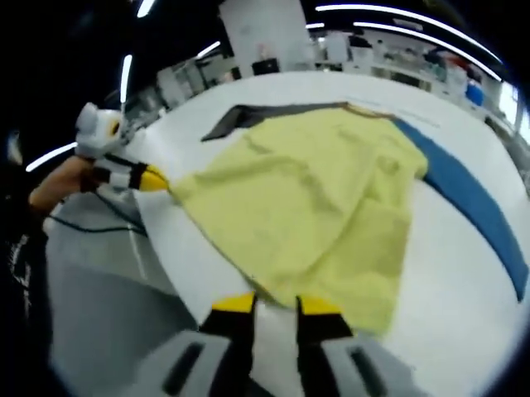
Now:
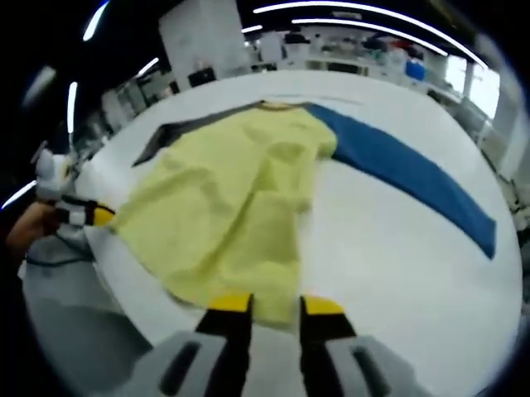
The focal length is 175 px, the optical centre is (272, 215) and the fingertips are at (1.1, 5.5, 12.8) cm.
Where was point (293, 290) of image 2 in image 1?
[392, 305]
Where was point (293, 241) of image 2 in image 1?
[399, 257]
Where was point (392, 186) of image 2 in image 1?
[465, 218]
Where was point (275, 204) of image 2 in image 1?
[395, 220]
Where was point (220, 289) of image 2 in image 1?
[319, 293]
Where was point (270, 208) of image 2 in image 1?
[390, 222]
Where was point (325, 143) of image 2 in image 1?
[421, 165]
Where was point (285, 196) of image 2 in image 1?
[395, 211]
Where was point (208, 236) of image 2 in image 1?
[313, 236]
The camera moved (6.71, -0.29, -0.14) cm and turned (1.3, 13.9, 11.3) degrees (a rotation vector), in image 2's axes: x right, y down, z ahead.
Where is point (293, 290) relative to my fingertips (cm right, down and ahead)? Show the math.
In image 1: (392, 305)
Lens distortion: too large to triangulate
Estimated depth: about 12.8 cm
Right of the camera: about 1.7 cm
Down from the camera: about 5.9 cm
Offset = (right, down, depth) - fingertips = (1.7, 5.9, 12.8) - (1.1, 5.5, 12.8) = (0.6, 0.4, 0.0) cm
Between the fingers? yes
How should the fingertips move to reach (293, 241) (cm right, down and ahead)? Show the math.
In image 1: (399, 257)
Lens distortion: too large to triangulate
Estimated depth: about 14.7 cm
Right of the camera = (x - centre x) * depth / focal length = (293 - 272) * 14.7 / 175 = 1.8 cm
Down from the camera = (y - centre y) * depth / focal length = (241 - 215) * 14.7 / 175 = 2.2 cm
Offset = (right, down, depth) - fingertips = (1.8, 2.2, 14.7) - (1.1, 5.5, 12.8) = (0.7, -3.3, 1.9) cm
Between the fingers? no
